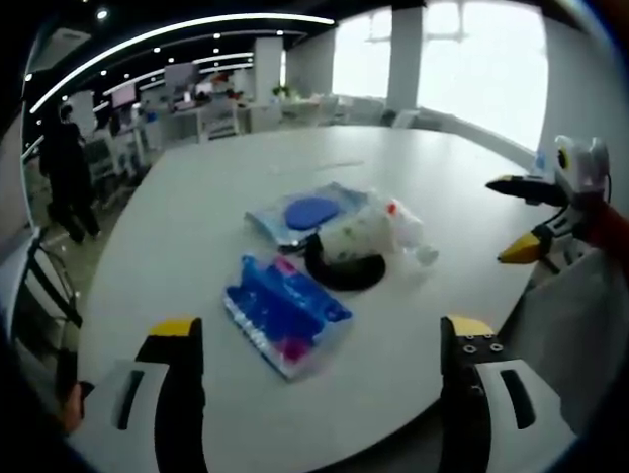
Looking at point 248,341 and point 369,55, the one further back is point 369,55.
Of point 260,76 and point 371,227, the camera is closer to point 371,227.
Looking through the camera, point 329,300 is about 24 centimetres away.
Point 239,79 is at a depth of 433 centimetres.
